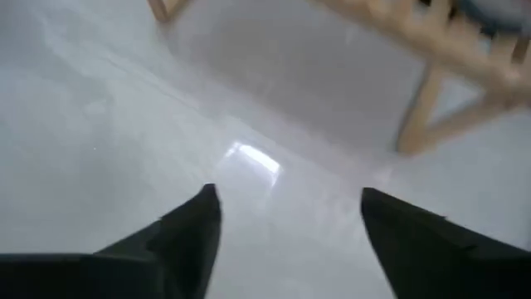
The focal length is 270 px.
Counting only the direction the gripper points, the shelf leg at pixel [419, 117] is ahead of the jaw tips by 27 cm.
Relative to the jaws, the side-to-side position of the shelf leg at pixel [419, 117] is 20 cm right.
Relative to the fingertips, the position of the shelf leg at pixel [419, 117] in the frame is higher.
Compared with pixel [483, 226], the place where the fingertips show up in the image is higher.
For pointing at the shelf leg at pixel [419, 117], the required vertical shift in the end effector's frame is down.
